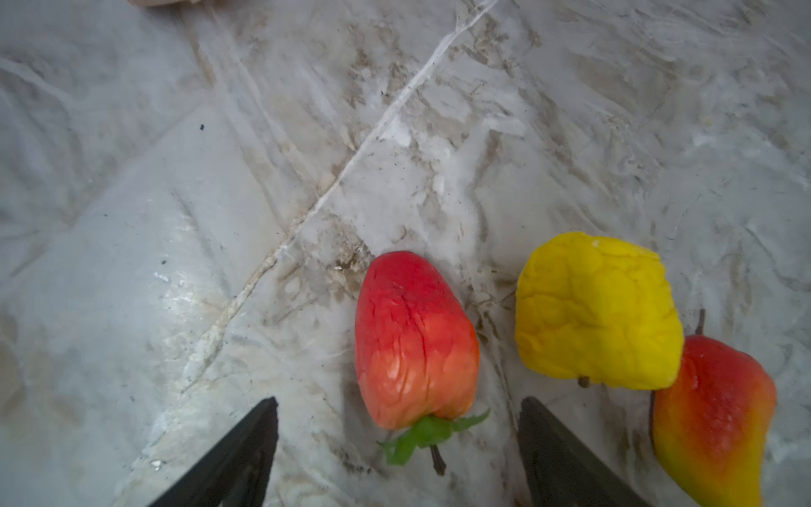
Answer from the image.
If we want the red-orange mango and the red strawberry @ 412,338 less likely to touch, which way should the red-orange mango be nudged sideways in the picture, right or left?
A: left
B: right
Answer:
B: right
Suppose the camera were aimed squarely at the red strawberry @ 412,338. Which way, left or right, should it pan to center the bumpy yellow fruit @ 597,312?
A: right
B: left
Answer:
A: right
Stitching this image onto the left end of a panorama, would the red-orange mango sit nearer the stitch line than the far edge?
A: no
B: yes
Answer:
B: yes
